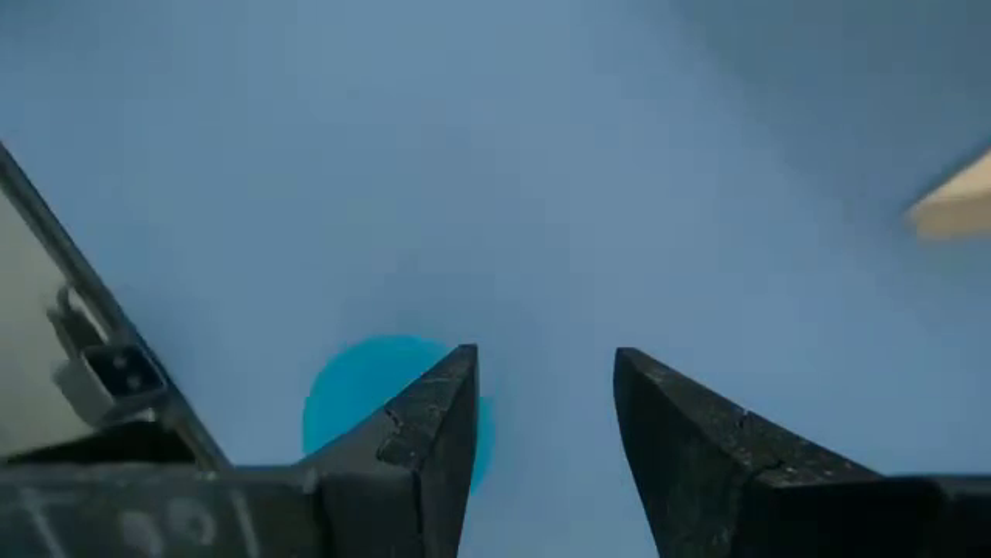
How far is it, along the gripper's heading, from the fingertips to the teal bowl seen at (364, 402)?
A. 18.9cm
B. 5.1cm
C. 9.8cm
A
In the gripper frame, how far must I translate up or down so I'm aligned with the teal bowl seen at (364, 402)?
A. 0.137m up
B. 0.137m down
B
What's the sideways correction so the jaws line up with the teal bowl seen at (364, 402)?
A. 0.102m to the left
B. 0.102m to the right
A
